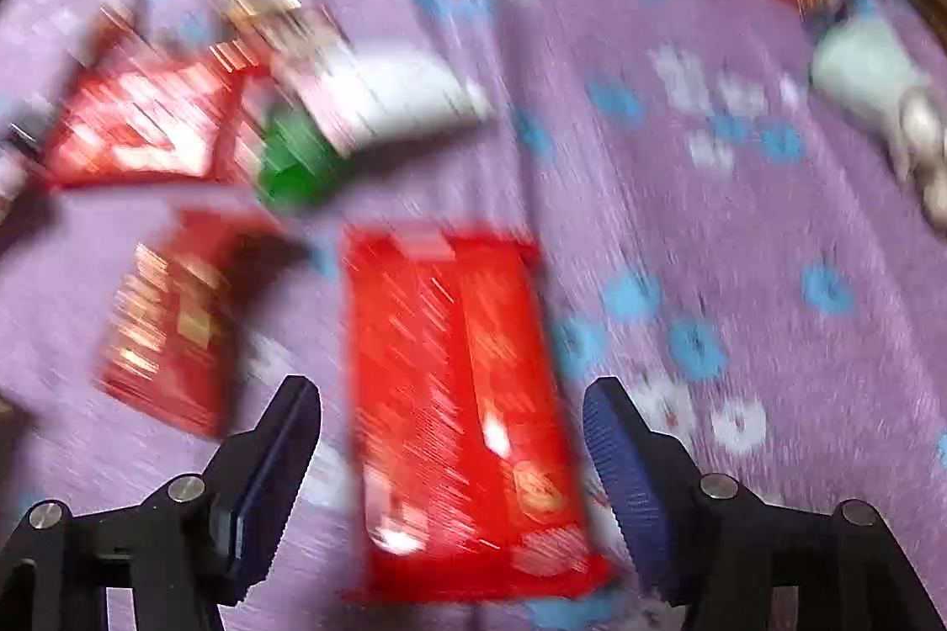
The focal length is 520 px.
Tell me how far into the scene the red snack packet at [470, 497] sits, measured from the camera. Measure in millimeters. 108
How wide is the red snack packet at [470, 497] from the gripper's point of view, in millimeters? 50
